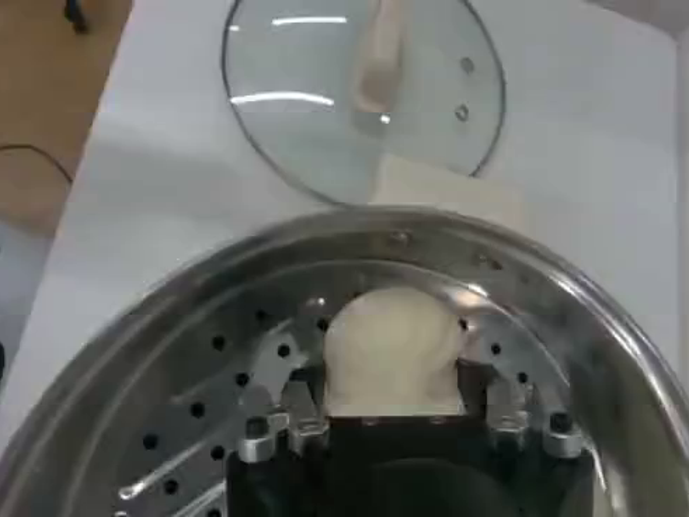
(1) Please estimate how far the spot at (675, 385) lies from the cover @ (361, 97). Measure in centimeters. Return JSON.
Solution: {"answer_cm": 34.2}
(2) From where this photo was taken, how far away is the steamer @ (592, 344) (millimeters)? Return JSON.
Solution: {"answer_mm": 216}
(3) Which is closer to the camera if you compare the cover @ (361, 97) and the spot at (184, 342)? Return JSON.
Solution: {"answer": "spot at (184, 342)"}
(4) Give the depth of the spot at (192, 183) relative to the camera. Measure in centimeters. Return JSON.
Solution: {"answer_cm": 41.5}
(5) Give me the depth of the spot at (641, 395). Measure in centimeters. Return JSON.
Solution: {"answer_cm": 20.7}
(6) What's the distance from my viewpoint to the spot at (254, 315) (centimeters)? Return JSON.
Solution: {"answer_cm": 23.8}
